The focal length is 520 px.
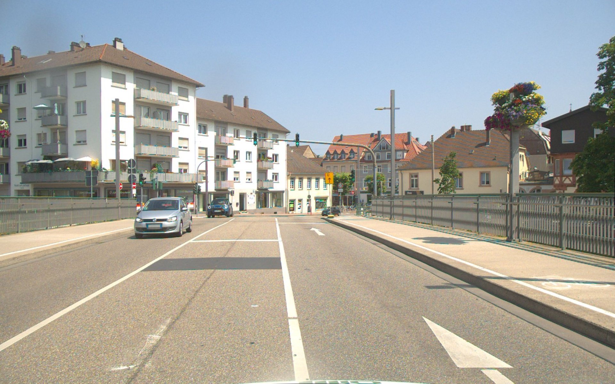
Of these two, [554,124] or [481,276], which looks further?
[554,124]

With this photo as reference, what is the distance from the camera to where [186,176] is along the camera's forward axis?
197ft

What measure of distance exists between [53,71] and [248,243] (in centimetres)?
4787

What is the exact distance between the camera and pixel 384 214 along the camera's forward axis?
31437 millimetres

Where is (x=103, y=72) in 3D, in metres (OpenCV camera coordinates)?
(-21.00, -11.14, 51.88)

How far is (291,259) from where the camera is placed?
1205cm

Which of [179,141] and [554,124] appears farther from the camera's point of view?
[179,141]

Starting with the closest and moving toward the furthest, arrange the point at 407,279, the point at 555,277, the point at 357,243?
the point at 555,277
the point at 407,279
the point at 357,243

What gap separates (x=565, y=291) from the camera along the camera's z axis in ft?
24.1

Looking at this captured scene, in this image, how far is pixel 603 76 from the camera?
33987 millimetres

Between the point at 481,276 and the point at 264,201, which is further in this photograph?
the point at 264,201

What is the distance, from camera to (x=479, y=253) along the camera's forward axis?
38.9 feet

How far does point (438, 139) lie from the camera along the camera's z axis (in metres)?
75.4

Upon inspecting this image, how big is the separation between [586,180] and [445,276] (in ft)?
94.7

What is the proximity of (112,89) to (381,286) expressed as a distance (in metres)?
50.6

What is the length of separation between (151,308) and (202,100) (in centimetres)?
6913

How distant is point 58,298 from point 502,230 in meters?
12.2

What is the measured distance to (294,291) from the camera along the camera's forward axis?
807cm

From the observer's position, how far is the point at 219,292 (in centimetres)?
798

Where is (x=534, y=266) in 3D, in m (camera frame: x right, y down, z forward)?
(4.19, 1.39, 9.74)

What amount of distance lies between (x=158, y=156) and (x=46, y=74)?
565 inches

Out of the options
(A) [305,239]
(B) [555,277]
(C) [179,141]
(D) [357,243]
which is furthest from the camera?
(C) [179,141]

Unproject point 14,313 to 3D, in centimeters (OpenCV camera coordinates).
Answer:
(-391, 157, 679)
